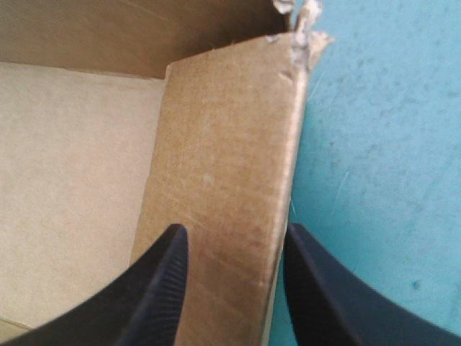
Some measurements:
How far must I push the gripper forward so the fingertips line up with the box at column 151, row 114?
12 cm
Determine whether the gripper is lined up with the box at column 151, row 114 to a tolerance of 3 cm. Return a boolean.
false
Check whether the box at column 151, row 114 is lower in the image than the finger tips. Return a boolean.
false
